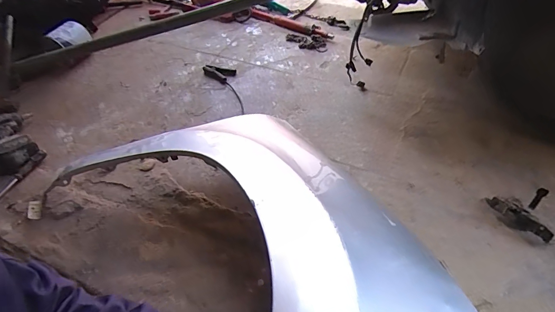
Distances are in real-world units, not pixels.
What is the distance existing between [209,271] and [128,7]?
1.852 meters

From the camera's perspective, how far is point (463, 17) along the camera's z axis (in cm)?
105.7

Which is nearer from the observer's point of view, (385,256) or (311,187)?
(385,256)

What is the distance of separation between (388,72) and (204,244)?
1043 mm

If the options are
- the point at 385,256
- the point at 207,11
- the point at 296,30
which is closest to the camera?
the point at 385,256

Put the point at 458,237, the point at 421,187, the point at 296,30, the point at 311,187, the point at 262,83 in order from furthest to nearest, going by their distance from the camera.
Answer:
the point at 296,30 > the point at 262,83 > the point at 421,187 > the point at 458,237 > the point at 311,187

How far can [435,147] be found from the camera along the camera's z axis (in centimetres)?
118.6

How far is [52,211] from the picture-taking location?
1082 mm

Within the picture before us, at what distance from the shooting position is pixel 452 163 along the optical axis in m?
1.142

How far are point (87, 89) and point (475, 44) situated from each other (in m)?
1.569

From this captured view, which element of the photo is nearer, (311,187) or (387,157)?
(311,187)

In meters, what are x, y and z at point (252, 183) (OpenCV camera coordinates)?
(-0.053, 0.059, 0.763)

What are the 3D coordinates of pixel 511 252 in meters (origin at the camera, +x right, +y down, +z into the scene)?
(0.611, 0.253, 0.921)

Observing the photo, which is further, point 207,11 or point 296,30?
point 296,30

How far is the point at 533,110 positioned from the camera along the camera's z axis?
3.806 feet

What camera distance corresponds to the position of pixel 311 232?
0.622 metres

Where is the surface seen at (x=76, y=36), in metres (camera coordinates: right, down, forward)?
(-0.987, -0.589, 1.730)

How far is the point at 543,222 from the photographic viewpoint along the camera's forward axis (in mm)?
966

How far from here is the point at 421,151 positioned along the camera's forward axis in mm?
1172

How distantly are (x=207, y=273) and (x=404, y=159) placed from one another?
70.2 cm

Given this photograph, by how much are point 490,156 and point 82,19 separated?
189.6cm

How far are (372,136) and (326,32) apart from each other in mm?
725

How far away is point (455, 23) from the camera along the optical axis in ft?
3.507
